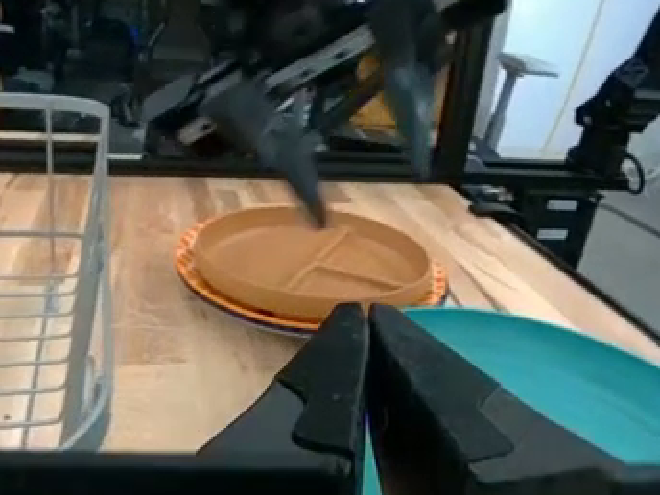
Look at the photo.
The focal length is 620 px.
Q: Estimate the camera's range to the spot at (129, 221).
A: 23.5 in.
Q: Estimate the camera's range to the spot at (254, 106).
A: 11.8 in.
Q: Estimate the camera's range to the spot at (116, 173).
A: 28.3 in.
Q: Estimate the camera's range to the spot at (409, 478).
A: 3.1 in.
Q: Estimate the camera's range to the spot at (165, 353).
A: 16.0 in.
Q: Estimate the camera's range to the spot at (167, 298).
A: 18.6 in.
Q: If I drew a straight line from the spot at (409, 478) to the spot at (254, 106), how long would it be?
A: 9.7 in.
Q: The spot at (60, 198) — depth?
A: 24.7 in.
